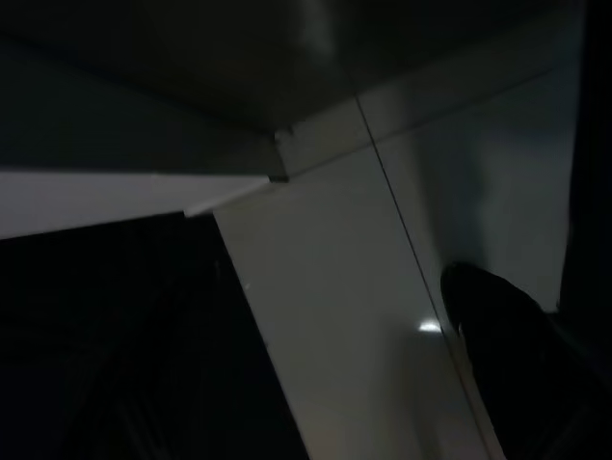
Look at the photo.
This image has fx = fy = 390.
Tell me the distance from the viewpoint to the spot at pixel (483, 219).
60.6 cm
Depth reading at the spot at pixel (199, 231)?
70.9 cm
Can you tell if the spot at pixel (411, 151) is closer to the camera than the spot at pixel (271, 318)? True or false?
true
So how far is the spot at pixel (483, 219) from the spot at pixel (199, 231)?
48.3 cm
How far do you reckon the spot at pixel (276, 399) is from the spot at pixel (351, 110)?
55.1 cm
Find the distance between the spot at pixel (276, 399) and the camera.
74.8 cm
